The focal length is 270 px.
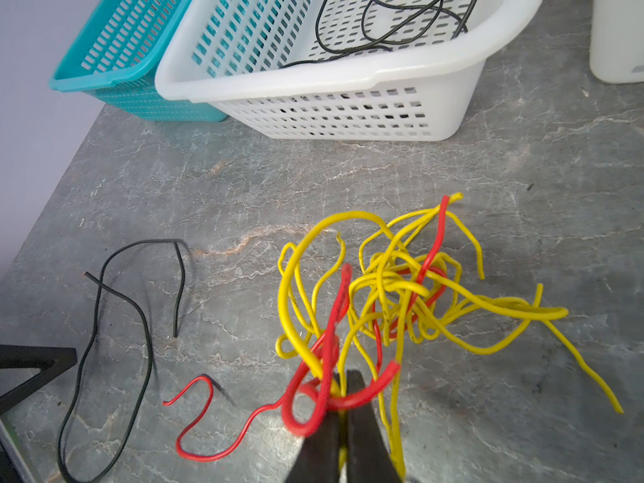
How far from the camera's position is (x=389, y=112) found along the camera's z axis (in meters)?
0.17

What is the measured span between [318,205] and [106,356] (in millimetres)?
280

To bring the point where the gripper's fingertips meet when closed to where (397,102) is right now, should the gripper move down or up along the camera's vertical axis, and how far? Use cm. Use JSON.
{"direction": "up", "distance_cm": 12.7}

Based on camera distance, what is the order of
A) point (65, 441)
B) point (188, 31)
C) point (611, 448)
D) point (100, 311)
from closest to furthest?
point (611, 448)
point (188, 31)
point (65, 441)
point (100, 311)

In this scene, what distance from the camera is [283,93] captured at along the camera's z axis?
150 millimetres

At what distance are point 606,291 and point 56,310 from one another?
573 millimetres

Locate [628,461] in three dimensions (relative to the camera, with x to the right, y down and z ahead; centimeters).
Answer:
(14.3, 9.6, 11.9)

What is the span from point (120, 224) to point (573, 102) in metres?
0.50

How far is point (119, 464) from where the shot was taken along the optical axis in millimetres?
259

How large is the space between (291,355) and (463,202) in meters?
0.16

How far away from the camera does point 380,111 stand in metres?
0.17

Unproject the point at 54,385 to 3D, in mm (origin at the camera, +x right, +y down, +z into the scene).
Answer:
(-305, 154, 340)

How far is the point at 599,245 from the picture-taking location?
0.14 meters

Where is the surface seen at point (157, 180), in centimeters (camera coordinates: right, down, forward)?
(-22.1, -7.8, 38.3)

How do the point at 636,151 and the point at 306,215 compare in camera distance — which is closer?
the point at 636,151

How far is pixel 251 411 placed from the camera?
0.705ft

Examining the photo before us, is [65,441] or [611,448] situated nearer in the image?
[611,448]

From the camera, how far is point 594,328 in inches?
5.37

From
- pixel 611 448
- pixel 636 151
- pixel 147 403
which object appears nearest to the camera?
pixel 611 448

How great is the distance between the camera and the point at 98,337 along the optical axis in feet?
1.09

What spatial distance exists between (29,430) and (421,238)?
18.35 inches

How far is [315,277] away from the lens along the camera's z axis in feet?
0.74

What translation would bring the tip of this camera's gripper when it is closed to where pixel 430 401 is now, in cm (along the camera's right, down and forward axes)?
(6.0, 4.3, 6.6)

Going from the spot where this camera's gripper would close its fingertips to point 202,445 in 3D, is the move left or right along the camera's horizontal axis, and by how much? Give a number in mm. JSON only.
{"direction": "left", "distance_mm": 99}

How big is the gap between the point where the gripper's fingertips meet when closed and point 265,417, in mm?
143

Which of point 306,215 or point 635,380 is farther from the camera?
point 306,215

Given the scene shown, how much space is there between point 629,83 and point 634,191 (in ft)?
0.23
